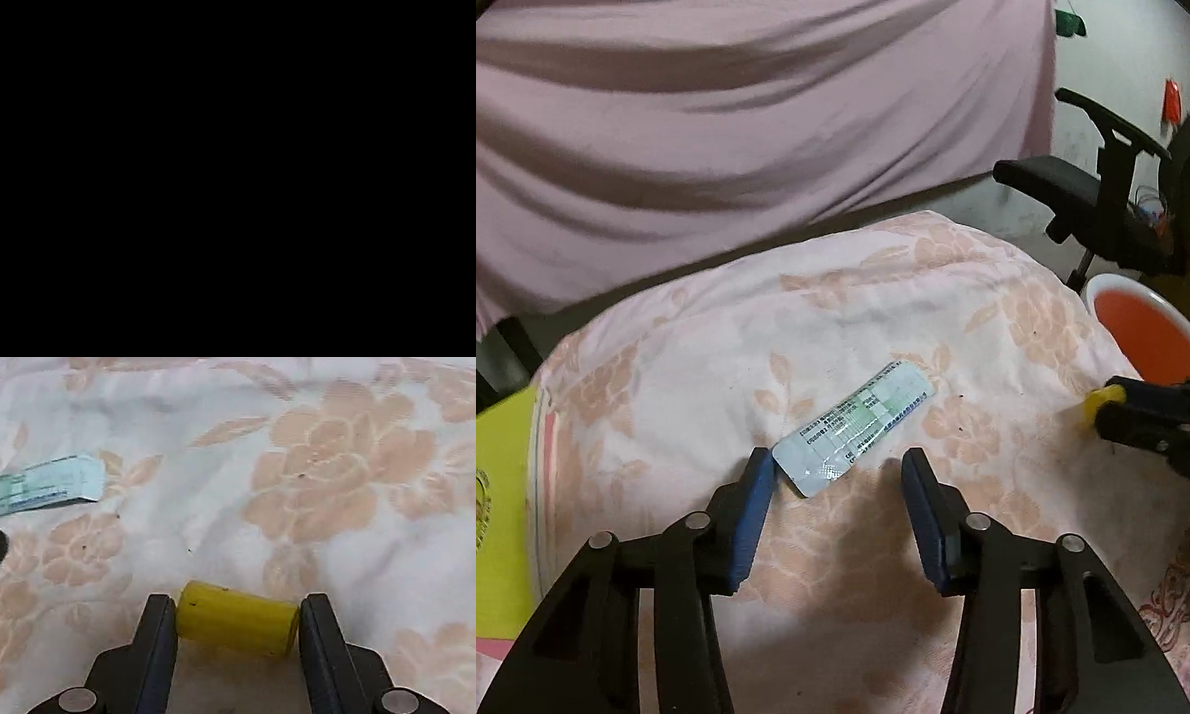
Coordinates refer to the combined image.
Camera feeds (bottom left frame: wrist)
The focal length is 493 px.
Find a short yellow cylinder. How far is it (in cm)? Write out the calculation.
Pixel: (236, 627)
Opposite edges: (230, 651), (242, 592)
Size in the image = sqrt((242 - 230)^2 + (651 - 592)^2) = 60 px
Physical size: about 1.5 cm
Distance from the camera = focal length * physical size / size in the image = 493 * 1.5 / 60 = 12.3 cm
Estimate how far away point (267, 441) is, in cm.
17.6
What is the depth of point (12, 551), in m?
0.177
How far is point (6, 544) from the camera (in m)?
0.180
